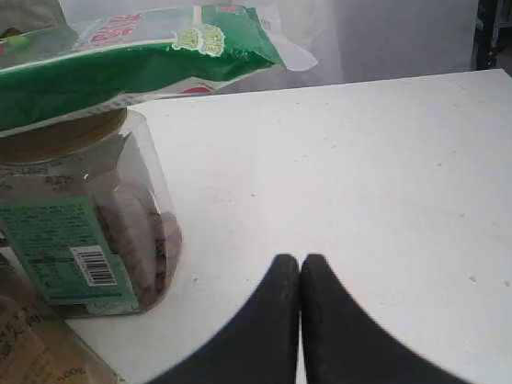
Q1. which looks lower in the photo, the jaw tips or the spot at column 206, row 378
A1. In the photo, the spot at column 206, row 378 appears lower than the jaw tips.

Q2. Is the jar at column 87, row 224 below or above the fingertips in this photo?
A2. The jar at column 87, row 224 appears above the fingertips in the photo.

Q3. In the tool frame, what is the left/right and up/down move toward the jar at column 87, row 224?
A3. Shift 13.3 cm left and 5.2 cm down.

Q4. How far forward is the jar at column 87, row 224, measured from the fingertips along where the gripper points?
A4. About 16.8 cm.

